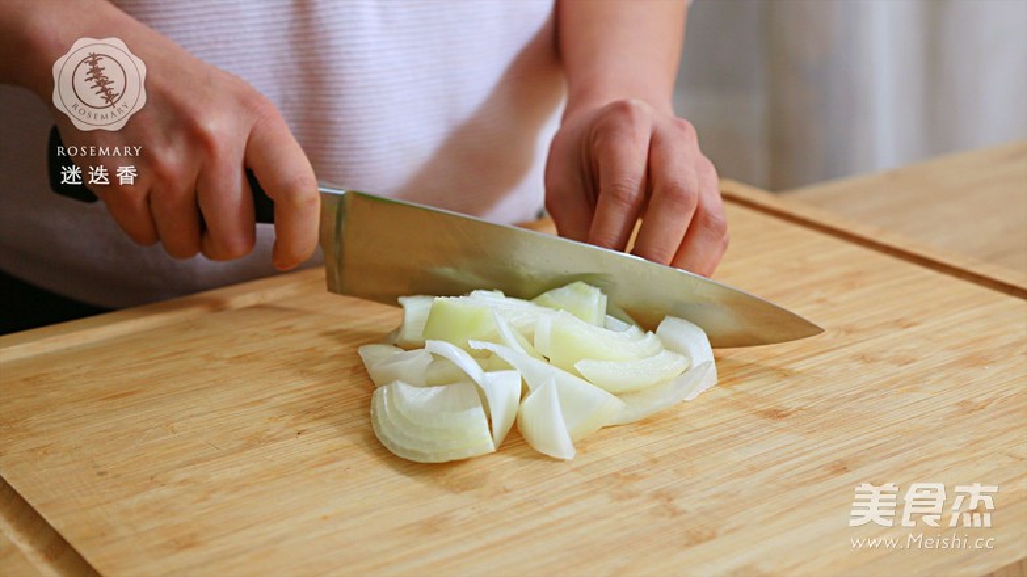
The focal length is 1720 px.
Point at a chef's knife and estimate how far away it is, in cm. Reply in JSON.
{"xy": [506, 265], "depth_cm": 68.2}
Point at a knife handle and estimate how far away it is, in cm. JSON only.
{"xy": [88, 197], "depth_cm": 74.1}
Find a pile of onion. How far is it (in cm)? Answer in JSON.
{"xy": [523, 371], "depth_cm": 61.7}
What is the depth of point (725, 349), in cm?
67.8
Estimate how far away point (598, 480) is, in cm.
58.4
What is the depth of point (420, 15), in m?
0.757
